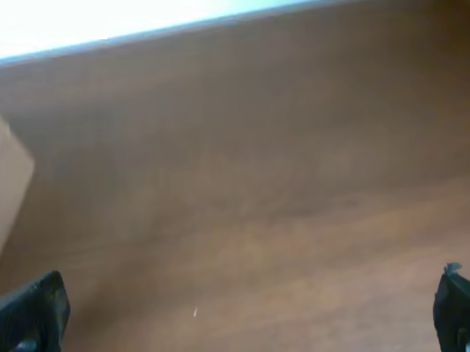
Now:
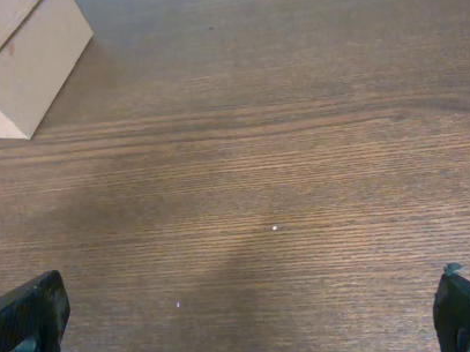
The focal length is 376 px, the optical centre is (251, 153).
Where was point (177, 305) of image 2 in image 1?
out of view
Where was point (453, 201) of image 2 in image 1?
[302, 276]
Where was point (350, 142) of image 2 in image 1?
[240, 242]
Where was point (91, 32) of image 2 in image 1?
[34, 162]
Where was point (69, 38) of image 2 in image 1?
[19, 174]
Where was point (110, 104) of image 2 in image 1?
[61, 227]
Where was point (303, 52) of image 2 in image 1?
[204, 173]
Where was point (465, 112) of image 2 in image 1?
[309, 213]
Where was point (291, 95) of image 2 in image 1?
[199, 209]
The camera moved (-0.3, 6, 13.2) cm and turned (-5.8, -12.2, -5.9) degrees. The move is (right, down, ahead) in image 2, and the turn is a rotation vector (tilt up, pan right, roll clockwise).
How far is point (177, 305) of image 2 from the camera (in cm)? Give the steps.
Match in image 1: out of view, so can't triangulate
Estimated depth ≈ 20.2 cm
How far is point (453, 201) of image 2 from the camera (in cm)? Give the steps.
Match in image 1: (302, 276)
Lens distortion: small
Corrected for the turn = (302, 276) rotated by (5.8, 12.2, 5.9) degrees = (373, 249)
Parallax in x = 373 − 453 = -80 px
Pixels from centre = 373 − 251 = 122 px
Depth = (focal length × move right − pixels from centre × move ahead) ÷ parallax = (376 × (-0.3) − 122 × 13.2) ÷ (-80) = (-112.8 − 1610.4) ÷ (-80) = -1723.2 ÷ (-80) = 21.5 cm
